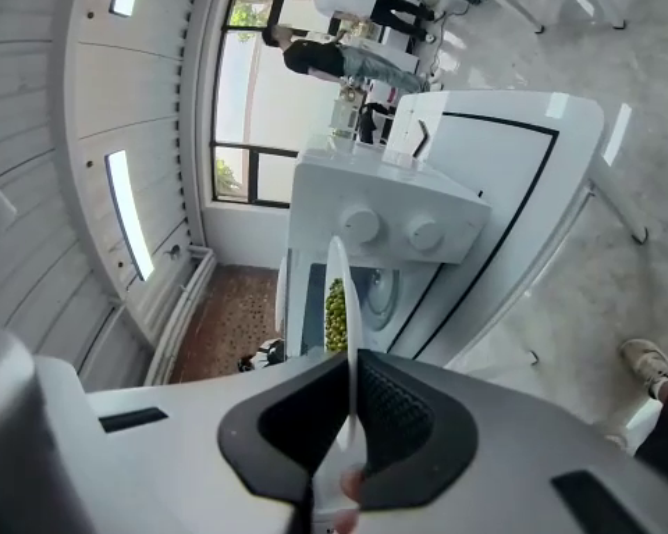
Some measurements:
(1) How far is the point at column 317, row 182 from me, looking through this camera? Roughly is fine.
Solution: I'd say 193 millimeters.
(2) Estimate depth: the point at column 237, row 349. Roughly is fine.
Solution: Around 2693 millimeters.
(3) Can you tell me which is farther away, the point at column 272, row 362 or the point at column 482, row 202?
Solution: It's the point at column 272, row 362.
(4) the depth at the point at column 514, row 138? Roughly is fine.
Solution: 189 millimeters.
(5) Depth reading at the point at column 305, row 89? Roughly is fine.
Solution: About 2460 millimeters.
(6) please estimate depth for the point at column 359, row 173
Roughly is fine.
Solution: Roughly 190 millimeters from the viewpoint.
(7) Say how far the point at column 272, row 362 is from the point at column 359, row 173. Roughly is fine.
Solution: Roughly 1901 millimeters.
